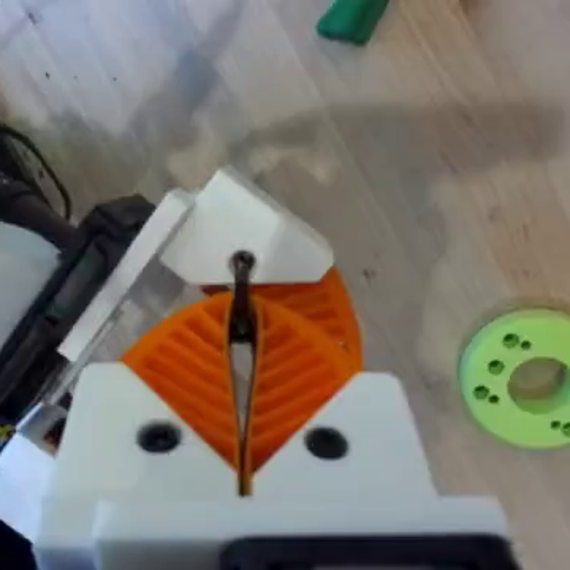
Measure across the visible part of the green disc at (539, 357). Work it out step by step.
Physical size ~ 9.0 cm
Opposite edges: (539, 309), (539, 447)
Size in the image = 447 - 309 = 138 px
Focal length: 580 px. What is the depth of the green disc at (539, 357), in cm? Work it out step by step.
Distance from the camera = focal length * physical size / size in the image = 580 * 9.0 / 138 = 37.8 cm
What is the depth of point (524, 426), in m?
0.36
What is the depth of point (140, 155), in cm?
38.9
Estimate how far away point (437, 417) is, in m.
0.39
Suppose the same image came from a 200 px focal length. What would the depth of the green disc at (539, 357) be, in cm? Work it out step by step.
Distance from the camera = focal length * physical size / size in the image = 200 * 9.0 / 138 = 13.0 cm
